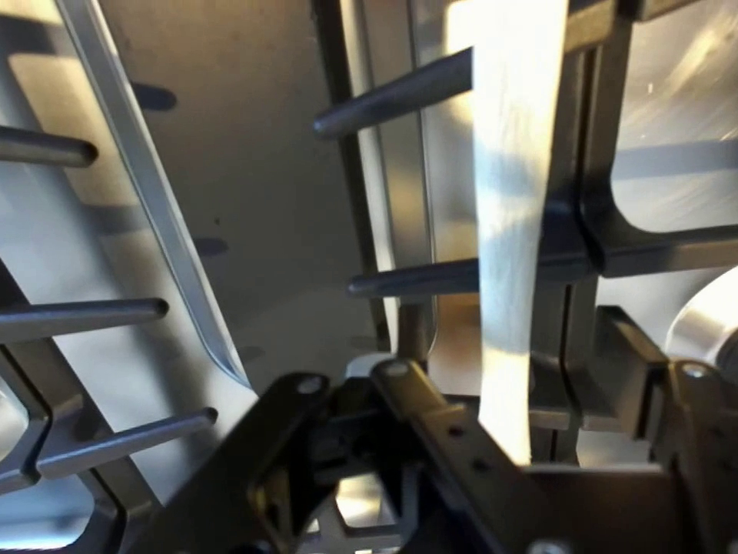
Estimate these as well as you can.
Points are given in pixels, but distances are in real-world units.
measured distance the point at <316, 406> to the point at <676, 479>:
6.5 centimetres.
est. distance the point at <300, 205> to the point at <216, 492>:
13.4 centimetres.
more distant: the point at <577, 124> or the point at <711, 158>:
The point at <711, 158>.
more distant: the point at <316, 406> or the point at <676, 479>:
The point at <316, 406>.
